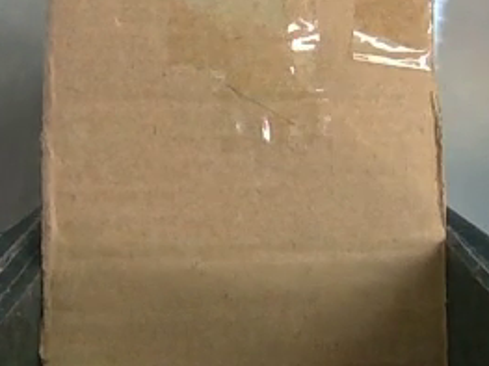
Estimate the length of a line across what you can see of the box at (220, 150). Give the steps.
Physical size ≈ 5.8 cm
Opposite edges: (43, 150), (439, 150)
Size in pixels = 439 − 43 = 396 px
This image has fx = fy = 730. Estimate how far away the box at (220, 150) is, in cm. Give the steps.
Distance = focal length × physical size / size in pixels = 730 × 5.8 / 396 = 10.7 cm
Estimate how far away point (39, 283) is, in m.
0.103
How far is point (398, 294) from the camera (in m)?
0.105
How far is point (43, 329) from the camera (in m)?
0.101
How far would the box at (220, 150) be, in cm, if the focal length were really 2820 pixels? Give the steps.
Distance = focal length × physical size / size in pixels = 2820 × 5.8 / 396 = 41.3 cm
